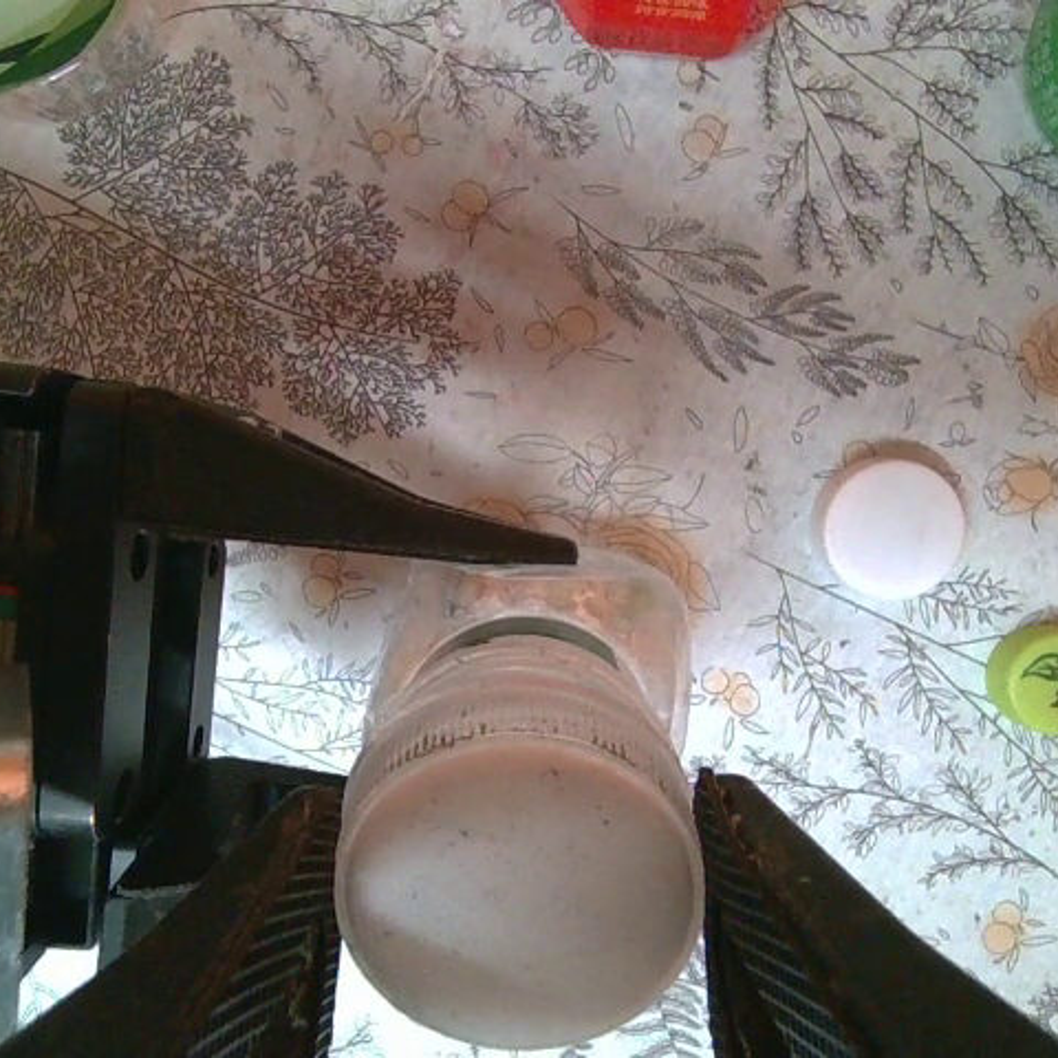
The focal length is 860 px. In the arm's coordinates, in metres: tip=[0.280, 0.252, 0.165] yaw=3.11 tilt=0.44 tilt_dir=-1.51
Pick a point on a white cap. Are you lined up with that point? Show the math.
White cap: pixel (516, 867)
Where the gripper would land: (515, 824)
Error right in the image ≈ 0.001 m
Error up in the image ≈ 0.000 m
Image right, in the arm's axes = (cos(yaw), sin(yaw)) = (cos(3.11), sin(3.11)) = (-1.000, 0.032)
Image up, in the arm's axes = (-sin(yaw), cos(yaw)) = (-0.032, -1.000)
Move = error right × image right + error up × image up = 0.001 × (-1.000, 0.032) + 0.000 × (-0.032, -1.000) = (-0.001, 0.000) m
Goal = tip + move = (0.280, 0.252) + (-0.001, 0.000) = (0.279, 0.252) m
Length of the move = √((-0.001)² + 0.000²) = 0.001 m
Lined up (within 0.02 m)? 0.001 < 0.02, so yes
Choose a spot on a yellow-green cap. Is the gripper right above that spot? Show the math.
Yellow-green cap: pixel (1050, 677)
Where the gripper would land: (515, 824)
Error right in the image ≈ 0.143 m
Error up in the image ≈ -0.013 m (measured parallel to the ground, though from here the point appears above the landing spot)
Image right, in the arm's axes = (cos(yaw), sin(yaw)) = (cos(3.11), sin(3.11)) = (-1.000, 0.032)
Image up, in the arm's axes = (-sin(yaw), cos(yaw)) = (-0.032, -1.000)
Move = error right × image right + error up × image up = 0.143 × (-1.000, 0.032) + (-0.013) × (-0.032, -1.000) = (-0.143, 0.018) m
Goal = tip + move = (0.280, 0.252) + (-0.143, 0.018) = (0.137, 0.270) m
Length of the move = √((-0.143)² + 0.018²) = 0.144 m
Lined up (within 0.02 m)? 0.144 ≥ 0.02, so no
